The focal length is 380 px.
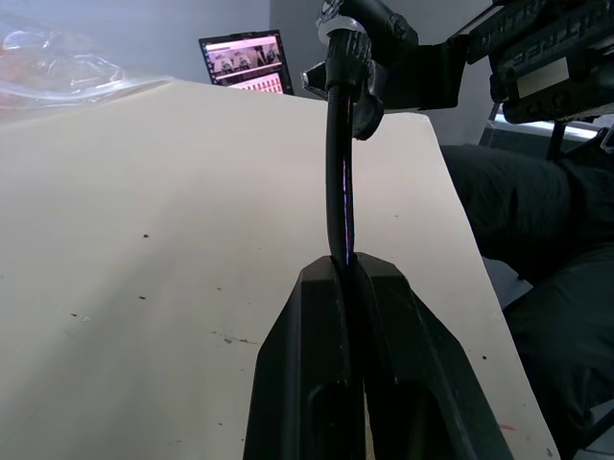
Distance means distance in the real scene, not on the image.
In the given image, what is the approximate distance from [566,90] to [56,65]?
0.550 metres

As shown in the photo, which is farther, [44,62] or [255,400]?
[44,62]

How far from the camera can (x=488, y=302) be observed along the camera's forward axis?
0.753 feet

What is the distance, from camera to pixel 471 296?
0.232m

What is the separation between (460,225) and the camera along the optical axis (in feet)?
0.984

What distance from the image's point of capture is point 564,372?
15.14 inches

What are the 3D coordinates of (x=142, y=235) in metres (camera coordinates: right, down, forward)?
(-0.108, 0.002, 0.248)

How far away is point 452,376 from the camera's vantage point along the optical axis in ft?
0.199

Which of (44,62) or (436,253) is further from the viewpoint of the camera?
(44,62)

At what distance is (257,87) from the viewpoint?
2.858 ft

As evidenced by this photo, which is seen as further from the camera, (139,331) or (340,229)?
(139,331)

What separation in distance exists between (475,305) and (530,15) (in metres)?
0.159

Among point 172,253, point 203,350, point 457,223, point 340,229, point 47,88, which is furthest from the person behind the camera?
point 47,88

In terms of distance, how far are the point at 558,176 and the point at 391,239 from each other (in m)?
0.724

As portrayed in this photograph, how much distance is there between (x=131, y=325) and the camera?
0.187 metres

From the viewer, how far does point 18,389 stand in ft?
0.509

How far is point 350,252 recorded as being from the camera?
0.094m

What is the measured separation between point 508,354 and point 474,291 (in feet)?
0.153

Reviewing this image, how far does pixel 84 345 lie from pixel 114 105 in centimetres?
37.8

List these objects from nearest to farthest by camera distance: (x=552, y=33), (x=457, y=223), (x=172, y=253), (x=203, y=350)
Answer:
(x=552, y=33) → (x=203, y=350) → (x=172, y=253) → (x=457, y=223)

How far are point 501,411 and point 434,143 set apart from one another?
37.8 cm

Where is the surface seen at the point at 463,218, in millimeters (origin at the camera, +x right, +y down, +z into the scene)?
(130, -12, 311)

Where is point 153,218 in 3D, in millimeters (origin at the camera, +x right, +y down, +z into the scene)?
(-108, -10, 266)
